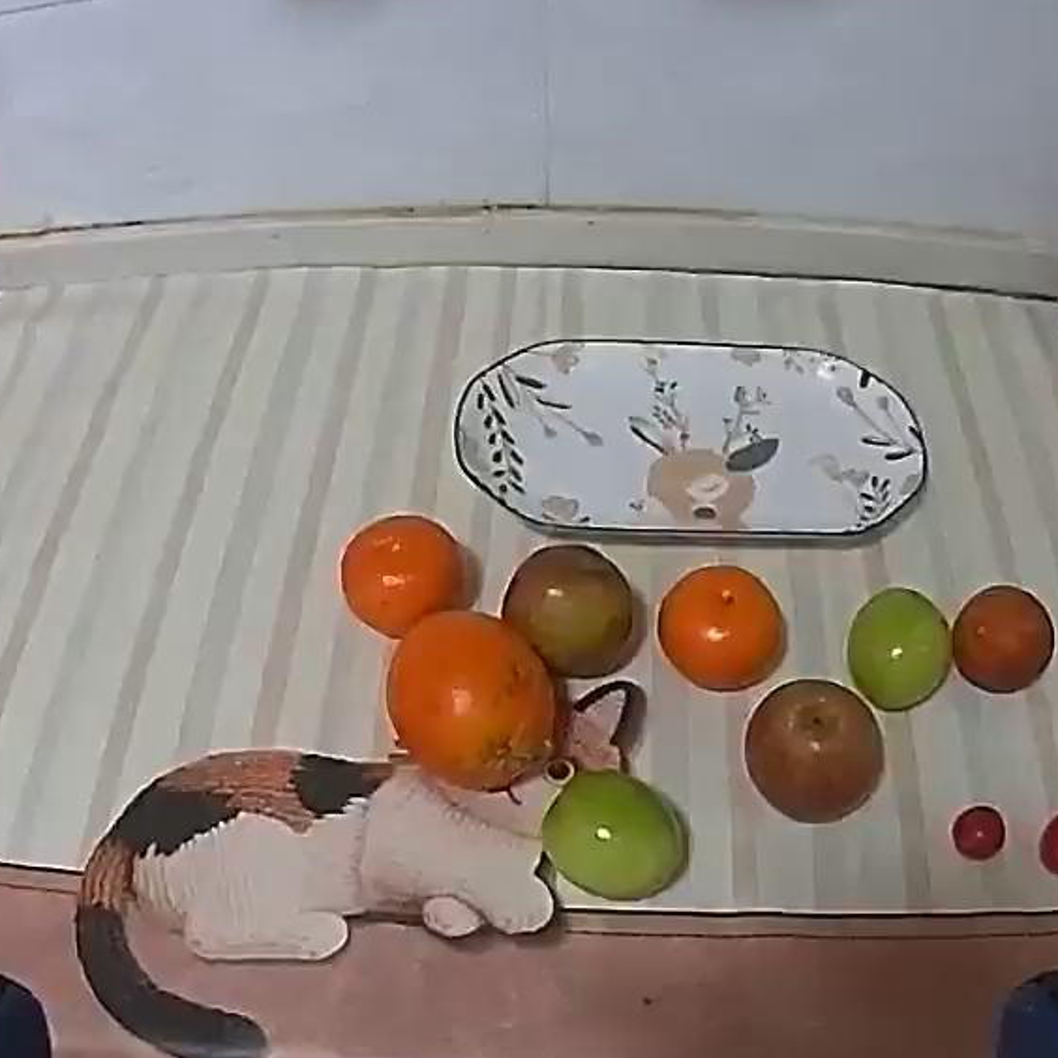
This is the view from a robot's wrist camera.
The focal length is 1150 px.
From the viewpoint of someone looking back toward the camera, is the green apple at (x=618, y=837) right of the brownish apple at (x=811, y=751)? yes
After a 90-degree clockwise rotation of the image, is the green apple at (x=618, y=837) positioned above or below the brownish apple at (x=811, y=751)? above
